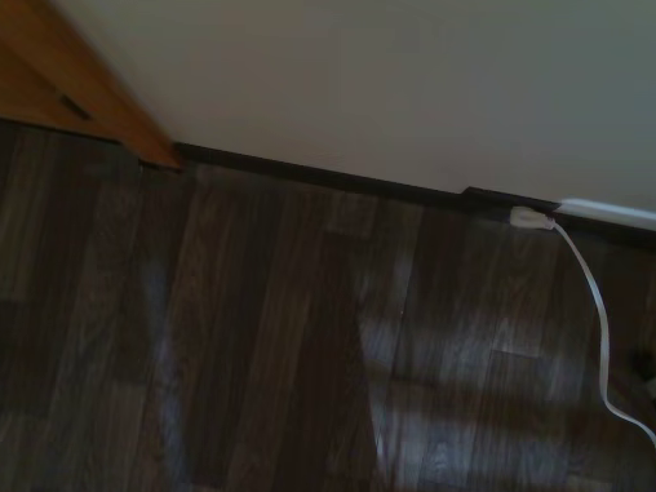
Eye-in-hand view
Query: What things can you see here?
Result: White cord, floor, wall, baseboard, wooden frame
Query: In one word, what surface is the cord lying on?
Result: Floor
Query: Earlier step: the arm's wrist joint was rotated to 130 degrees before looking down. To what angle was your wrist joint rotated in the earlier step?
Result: My wrist joint was rotated to 130 degrees.
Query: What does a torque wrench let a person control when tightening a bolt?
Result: How much torque is applied
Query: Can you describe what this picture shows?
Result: It shows a dim view of a wood-plank floor meeting a pale wall, with a brown wooden frame at the upper left and a white cord with a plug or connector by the baseboard on the right.
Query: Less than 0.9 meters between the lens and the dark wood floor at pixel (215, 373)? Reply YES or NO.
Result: NO
